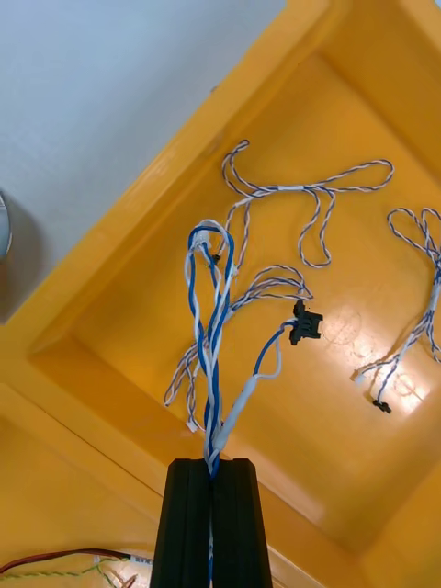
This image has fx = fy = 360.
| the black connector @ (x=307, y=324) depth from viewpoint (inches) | 10.6 |
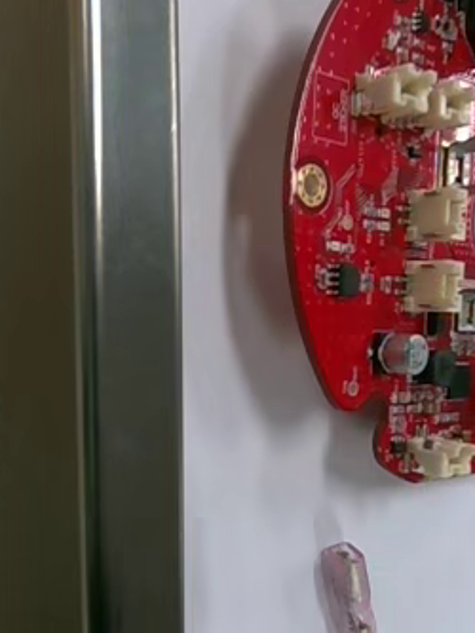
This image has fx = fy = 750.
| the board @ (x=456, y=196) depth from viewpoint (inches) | 5.2 |
